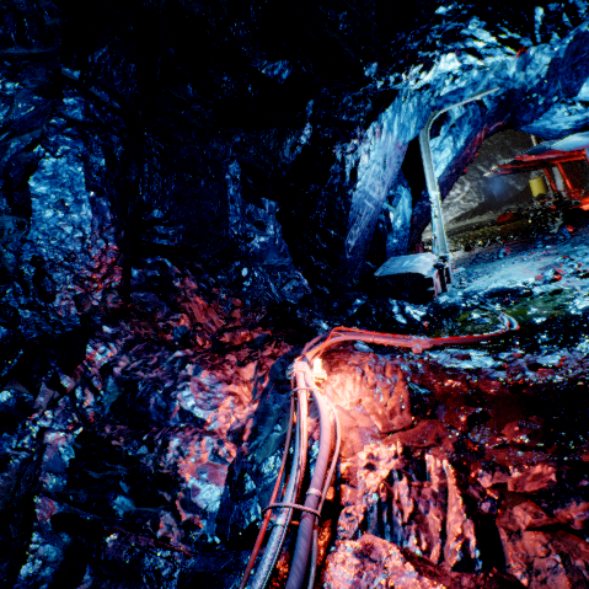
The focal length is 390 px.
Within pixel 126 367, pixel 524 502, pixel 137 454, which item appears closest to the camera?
pixel 524 502

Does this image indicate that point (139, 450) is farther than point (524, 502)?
Yes

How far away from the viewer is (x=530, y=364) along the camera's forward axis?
4106mm

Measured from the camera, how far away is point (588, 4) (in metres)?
3.83

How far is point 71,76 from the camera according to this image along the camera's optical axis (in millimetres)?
3225

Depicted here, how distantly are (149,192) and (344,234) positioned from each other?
3983mm

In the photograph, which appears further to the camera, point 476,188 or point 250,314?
point 476,188

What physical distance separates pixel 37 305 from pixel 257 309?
112 inches

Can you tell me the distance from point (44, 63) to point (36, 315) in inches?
77.9

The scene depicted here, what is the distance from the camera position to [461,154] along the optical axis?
9392 millimetres

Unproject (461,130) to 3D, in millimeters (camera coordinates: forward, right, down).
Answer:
(8898, 3742, -3685)

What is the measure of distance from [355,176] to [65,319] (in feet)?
17.3

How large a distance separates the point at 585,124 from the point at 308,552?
8.94 m

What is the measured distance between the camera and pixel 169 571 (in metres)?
2.14

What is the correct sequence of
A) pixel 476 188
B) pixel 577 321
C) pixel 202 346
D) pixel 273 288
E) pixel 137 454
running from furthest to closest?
pixel 476 188
pixel 273 288
pixel 577 321
pixel 202 346
pixel 137 454

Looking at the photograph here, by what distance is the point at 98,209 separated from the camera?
358 centimetres

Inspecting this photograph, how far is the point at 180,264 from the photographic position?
474 cm

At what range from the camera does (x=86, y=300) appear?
11.9 feet

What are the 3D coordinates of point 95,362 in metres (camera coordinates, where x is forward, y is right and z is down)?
(3.30, -1.69, 0.57)

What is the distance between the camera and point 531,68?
7357mm

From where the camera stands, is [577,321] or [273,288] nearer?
[577,321]

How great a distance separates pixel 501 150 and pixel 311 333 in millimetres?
22882

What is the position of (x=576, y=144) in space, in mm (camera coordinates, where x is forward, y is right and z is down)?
(8198, 5770, -3091)
